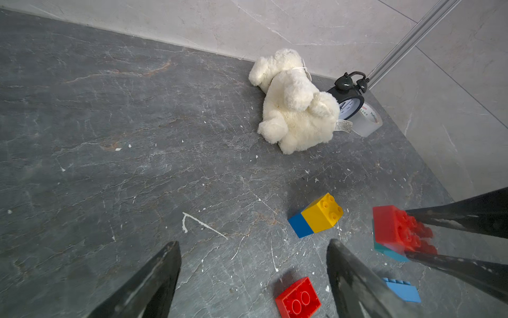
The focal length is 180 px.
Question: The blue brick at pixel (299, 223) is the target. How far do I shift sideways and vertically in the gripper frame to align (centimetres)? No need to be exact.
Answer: 7 cm to the right; 13 cm down

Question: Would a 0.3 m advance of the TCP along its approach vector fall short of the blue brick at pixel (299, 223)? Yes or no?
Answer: No

